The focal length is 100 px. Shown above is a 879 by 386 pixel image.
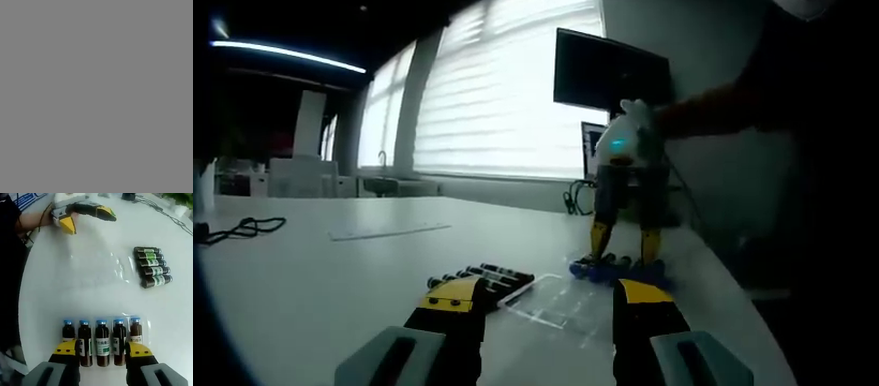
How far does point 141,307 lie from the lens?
14.3 centimetres

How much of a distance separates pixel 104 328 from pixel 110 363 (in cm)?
6.4

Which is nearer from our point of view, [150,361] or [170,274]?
[150,361]

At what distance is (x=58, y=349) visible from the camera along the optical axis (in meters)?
0.08

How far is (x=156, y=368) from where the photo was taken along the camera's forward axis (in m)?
0.04

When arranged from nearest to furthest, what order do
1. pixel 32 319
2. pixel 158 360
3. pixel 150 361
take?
pixel 150 361, pixel 158 360, pixel 32 319

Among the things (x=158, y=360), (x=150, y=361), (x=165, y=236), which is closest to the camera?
(x=150, y=361)

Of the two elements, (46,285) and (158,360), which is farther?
(46,285)

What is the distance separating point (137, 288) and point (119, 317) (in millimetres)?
61

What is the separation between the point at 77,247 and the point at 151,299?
18.8 centimetres

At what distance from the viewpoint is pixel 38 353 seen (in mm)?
124

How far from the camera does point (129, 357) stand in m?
0.07

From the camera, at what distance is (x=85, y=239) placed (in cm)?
20.8

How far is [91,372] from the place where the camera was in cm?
10.9

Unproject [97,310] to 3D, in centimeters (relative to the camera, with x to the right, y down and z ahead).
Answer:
(0.1, 3.3, 14.7)

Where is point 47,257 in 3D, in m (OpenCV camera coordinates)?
(-0.117, -0.076, 0.198)

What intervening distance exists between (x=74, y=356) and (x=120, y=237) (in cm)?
24.7

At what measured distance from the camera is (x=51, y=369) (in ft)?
0.15

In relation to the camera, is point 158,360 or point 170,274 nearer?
point 158,360

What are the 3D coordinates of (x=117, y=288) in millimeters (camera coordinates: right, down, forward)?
(35, -2, 158)

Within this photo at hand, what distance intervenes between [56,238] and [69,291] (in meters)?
0.17

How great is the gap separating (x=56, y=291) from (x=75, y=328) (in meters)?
0.07

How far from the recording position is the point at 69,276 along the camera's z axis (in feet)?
0.57
